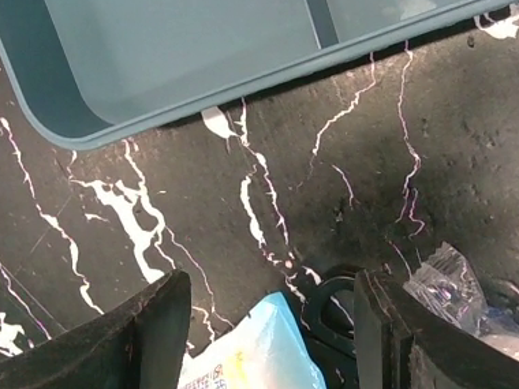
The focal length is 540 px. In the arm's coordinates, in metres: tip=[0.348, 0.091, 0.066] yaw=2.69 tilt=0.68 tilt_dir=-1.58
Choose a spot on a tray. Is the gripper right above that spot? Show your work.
Tray: at (145, 6)
Spot straight below the gripper: (321, 228)
Gap right in the image: about -0.065 m
Gap up in the image: about 0.077 m
Image right, in the arm's axes = (cos(yaw), sin(yaw)) = (cos(2.69), sin(2.69)) = (-0.900, 0.436)
Image up, in the arm's axes = (-sin(yaw), cos(yaw)) = (-0.436, -0.900)
Move = gap right * image right + gap up * image up = -0.065 * (-0.900, 0.436) + 0.077 * (-0.436, -0.900) = (0.025, -0.098) m
Target = tip + move = (0.348, 0.091) + (0.025, -0.098) = (0.373, -0.007) m
Distance to move = sqrt(0.025^2 + (-0.098)^2) = 0.101 m
Lined up (within 0.02 m)? 0.101 >= 0.02, so no
